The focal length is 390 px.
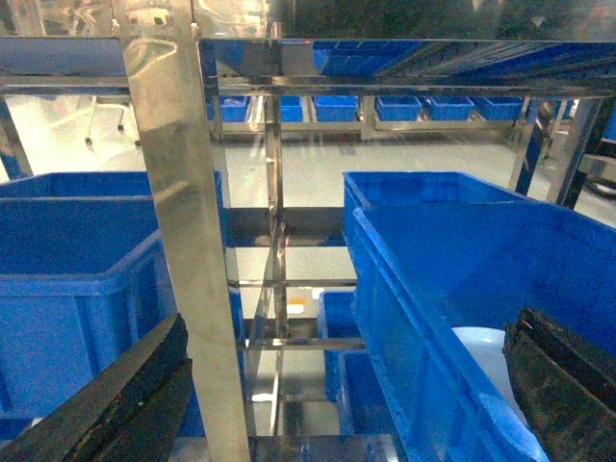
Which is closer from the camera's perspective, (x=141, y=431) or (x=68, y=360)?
(x=141, y=431)

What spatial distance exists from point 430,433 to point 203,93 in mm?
313

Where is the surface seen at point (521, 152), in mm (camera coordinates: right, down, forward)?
(518, -220, 987)

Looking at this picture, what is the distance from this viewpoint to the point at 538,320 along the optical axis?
3.58 inches

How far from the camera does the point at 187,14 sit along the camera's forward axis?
6.84 inches

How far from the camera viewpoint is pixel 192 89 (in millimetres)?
188

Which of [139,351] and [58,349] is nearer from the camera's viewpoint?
[139,351]

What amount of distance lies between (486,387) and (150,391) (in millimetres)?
219

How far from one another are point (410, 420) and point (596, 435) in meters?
0.322

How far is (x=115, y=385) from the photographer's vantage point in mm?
74

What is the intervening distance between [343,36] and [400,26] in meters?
0.027

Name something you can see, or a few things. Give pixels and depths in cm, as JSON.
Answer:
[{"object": "shelf post", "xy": [188, 242], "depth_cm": 23.0}]

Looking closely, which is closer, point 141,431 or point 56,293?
point 141,431

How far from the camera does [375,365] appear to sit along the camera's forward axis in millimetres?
488

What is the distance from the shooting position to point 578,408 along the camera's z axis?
0.074 m

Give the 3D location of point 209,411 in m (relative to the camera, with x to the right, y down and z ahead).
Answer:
(-0.086, 0.138, 0.310)

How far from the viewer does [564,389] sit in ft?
0.255

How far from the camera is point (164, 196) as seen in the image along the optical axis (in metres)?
0.216
